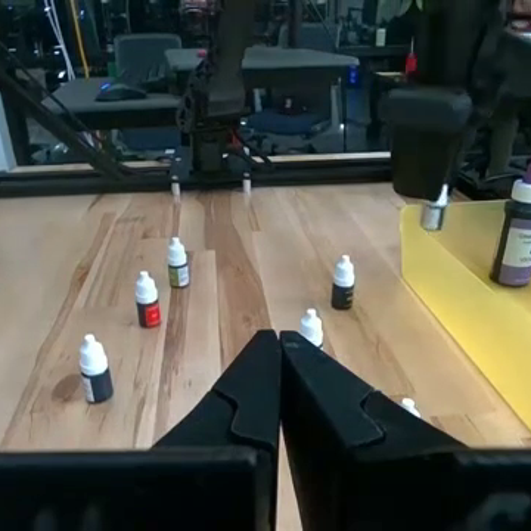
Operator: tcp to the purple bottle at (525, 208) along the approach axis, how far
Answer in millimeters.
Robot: about 316 millimeters
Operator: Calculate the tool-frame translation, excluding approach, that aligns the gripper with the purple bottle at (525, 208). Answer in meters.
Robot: right: 0.248 meters, down: 0.043 meters
